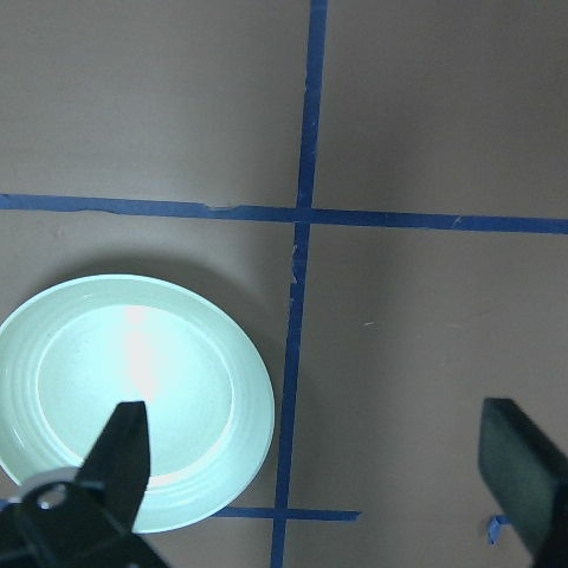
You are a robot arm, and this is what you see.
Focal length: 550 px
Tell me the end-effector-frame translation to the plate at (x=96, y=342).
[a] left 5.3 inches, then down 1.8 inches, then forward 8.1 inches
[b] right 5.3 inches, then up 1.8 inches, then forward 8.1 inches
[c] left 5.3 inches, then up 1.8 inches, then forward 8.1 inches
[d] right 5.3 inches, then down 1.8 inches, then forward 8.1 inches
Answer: a
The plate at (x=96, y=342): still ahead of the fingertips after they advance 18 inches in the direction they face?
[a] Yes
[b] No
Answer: b
